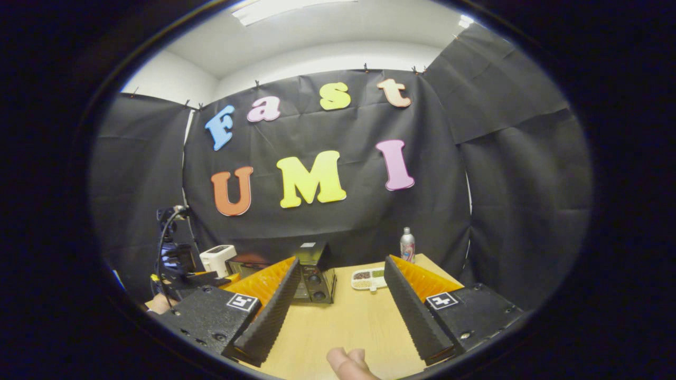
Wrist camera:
1. Tell me the distance between the camera and the surface at (465, 110).
Roughly 671 mm.
2. What's the camera depth reading for the oven near (314, 272)?
It's about 432 mm away.
3. How far is it from the oven near (314, 272) over to the surface at (465, 110)?
Around 1171 mm.
4. Quick one: depth of the surface at (374, 153)?
It's roughly 883 mm from the lens.
5. Could you check if the surface at (351, 241) is closer to the camera than 400 mm?
no
6. Checking: how far is the surface at (246, 129) from my camera right now?
886 mm.
7. How far back from the lens is the surface at (274, 75)?
Looks like 973 mm.
8. I need to know: is the surface at (386, 183) over 600 mm from the camera?
yes
